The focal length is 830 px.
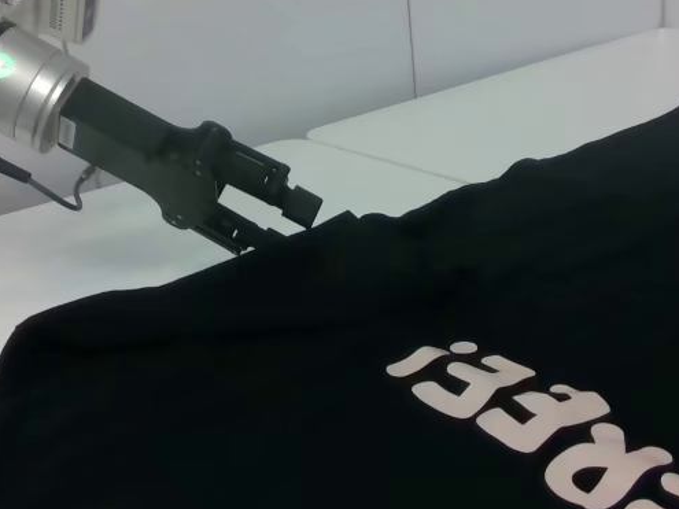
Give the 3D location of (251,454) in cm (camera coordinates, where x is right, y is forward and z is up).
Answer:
(-3.8, 36.2, -8.7)

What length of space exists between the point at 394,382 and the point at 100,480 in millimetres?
141

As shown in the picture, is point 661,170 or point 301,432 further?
point 661,170

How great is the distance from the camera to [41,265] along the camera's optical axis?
0.624 meters

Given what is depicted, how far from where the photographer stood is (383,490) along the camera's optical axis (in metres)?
0.330

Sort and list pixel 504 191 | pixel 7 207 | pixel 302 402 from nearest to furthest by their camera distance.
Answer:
pixel 302 402, pixel 504 191, pixel 7 207

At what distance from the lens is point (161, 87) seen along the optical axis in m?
0.856

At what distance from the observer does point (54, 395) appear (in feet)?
1.384

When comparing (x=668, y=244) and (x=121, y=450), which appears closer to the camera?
(x=121, y=450)

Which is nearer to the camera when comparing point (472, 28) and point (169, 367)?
point (169, 367)

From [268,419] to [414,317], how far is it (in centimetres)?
11.3

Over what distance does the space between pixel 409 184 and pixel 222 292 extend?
0.807 ft

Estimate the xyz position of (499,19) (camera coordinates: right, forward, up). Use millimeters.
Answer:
(199, 1038, 291)

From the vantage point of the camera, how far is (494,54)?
41.28 inches

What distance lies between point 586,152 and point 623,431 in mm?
395

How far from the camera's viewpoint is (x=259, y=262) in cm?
51.6

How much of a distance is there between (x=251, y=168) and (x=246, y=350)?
0.385 ft

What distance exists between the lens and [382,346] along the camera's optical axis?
1.429ft

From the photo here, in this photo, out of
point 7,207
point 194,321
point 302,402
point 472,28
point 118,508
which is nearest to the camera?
point 118,508

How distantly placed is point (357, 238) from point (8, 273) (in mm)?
272

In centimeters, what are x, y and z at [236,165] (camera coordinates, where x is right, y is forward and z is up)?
(-6.2, 49.8, 5.4)

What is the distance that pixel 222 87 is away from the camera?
0.889m

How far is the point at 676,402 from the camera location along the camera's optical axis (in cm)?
36.2
